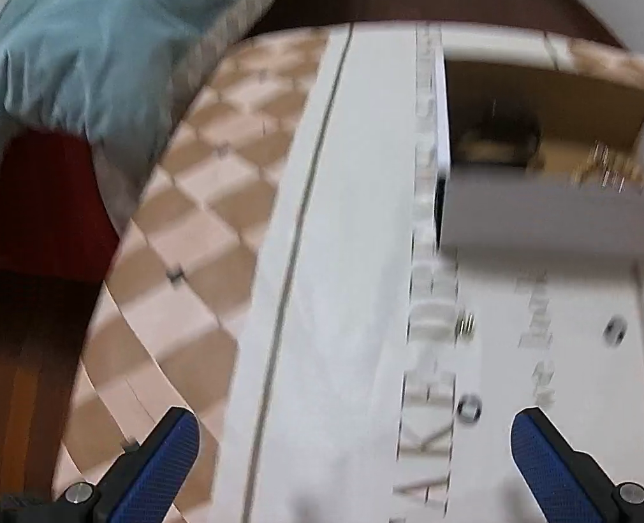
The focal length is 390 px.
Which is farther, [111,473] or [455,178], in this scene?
[455,178]

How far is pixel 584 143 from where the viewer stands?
0.249 meters

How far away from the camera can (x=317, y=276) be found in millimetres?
235

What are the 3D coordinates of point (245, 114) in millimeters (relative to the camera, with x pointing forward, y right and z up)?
(340, -72, 137)

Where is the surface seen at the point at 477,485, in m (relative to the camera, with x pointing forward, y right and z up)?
(0.156, 0.074, -0.107)

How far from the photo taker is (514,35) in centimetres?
35.1

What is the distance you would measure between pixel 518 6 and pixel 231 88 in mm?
1594

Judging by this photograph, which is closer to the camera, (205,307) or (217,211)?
(205,307)

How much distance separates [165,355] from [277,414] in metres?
0.084

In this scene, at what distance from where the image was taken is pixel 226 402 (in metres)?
0.204

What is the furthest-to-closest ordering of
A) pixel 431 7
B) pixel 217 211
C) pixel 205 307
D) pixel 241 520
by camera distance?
pixel 431 7, pixel 217 211, pixel 205 307, pixel 241 520

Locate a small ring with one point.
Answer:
(471, 408)

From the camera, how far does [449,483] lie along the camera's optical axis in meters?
0.159

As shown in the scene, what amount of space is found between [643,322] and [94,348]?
362 millimetres

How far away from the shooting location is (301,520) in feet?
0.535

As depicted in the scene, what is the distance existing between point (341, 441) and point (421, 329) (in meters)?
0.074

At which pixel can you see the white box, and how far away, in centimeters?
(573, 184), 15.3 centimeters

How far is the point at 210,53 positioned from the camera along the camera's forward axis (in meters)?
0.498

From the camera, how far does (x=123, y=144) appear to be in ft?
1.159
